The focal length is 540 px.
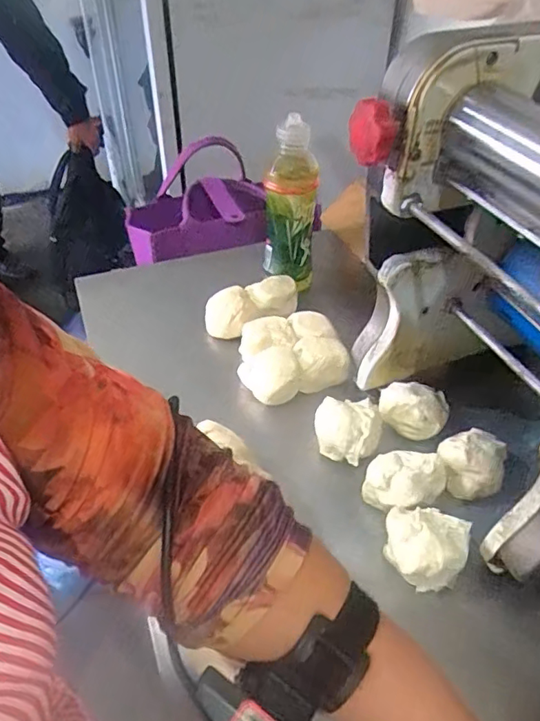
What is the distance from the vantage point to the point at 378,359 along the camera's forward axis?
58.6 cm

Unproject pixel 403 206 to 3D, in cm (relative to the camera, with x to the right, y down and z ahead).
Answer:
(10.9, -12.5, 44.1)

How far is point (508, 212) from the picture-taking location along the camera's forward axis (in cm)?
39.4

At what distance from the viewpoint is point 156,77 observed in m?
1.081

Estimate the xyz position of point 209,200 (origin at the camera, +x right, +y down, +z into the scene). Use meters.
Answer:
(-0.103, -0.271, 0.926)

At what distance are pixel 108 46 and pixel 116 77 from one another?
77 millimetres

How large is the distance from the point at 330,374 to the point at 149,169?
55.74 inches

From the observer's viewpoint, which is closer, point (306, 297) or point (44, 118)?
point (306, 297)

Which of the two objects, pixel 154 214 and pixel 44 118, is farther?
pixel 44 118

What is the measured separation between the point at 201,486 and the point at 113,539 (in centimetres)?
5.3

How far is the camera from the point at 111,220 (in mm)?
1809

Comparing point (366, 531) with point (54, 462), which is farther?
point (366, 531)

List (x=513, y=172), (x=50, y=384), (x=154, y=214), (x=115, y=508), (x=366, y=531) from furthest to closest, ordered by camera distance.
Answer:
1. (x=154, y=214)
2. (x=366, y=531)
3. (x=513, y=172)
4. (x=115, y=508)
5. (x=50, y=384)

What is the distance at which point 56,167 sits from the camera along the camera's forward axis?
1.779m

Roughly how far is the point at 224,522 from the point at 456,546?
0.261 m

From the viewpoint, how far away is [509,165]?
36.7 cm

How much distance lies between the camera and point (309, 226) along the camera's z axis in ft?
2.343

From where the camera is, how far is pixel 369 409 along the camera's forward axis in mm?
546

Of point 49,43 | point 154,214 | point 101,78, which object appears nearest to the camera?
point 154,214

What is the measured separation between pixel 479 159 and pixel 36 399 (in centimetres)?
34.0

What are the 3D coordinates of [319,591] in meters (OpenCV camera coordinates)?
(0.026, 0.119, 0.281)

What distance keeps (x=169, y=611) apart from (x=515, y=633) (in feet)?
1.037

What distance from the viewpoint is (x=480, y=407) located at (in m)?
0.628
